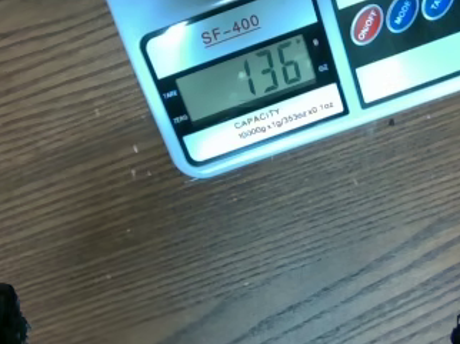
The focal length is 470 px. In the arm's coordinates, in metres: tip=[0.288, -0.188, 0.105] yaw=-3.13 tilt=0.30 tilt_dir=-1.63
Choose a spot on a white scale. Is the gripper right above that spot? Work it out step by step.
White scale: pixel (263, 77)
Where the gripper would land: (242, 183)
Error right in the image: about 0.009 m
Error up in the image: about 0.047 m
Image right, in the arm's axes = (cos(yaw), sin(yaw)) = (cos(-3.13), sin(-3.13)) = (-1.000, -0.012)
Image up, in the arm's axes = (-sin(yaw), cos(yaw)) = (0.012, -1.000)
Move = error right * image right + error up * image up = 0.009 * (-1.000, -0.012) + 0.047 * (0.012, -1.000) = (-0.008, -0.047) m
Target = tip + move = (0.288, -0.188) + (-0.008, -0.047) = (0.280, -0.235) m
Length of the move = sqrt((-0.008)^2 + (-0.047)^2) = 0.048 m
Lined up (within 0.02 m)? 0.048 >= 0.02, so no
